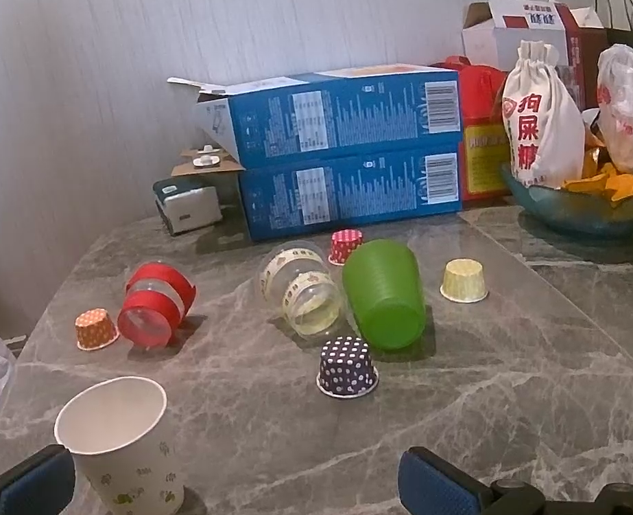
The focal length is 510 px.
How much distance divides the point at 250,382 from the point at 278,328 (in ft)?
0.284

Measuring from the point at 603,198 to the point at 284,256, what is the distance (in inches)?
14.68

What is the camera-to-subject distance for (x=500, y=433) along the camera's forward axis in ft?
1.078

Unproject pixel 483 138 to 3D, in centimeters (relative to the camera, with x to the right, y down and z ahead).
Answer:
(25.1, -18.1, 72.5)

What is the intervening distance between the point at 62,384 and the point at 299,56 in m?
0.684

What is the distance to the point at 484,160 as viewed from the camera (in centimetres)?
73.5

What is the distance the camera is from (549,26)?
2.634ft

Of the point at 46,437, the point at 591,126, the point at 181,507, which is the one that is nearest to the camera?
the point at 181,507

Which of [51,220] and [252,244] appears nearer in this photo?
[252,244]

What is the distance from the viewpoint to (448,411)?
1.172 feet

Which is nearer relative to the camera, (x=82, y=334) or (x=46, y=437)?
(x=46, y=437)

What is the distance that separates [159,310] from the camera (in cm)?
46.4

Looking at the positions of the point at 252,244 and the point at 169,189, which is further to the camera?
the point at 169,189

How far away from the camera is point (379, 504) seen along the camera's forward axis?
0.286m

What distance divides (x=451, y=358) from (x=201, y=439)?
21.5cm

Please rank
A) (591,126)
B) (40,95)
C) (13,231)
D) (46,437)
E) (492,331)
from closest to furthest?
(46,437), (492,331), (591,126), (40,95), (13,231)

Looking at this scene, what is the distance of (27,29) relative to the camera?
2.464 feet

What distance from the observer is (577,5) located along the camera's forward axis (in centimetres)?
91.1

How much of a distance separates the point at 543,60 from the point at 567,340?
0.382 metres

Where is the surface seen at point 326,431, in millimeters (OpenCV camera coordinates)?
(9, 124, 353)

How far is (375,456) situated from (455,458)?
55mm

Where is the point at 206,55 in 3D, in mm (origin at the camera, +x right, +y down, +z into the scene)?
(-181, -361, 839)

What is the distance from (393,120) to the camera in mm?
672
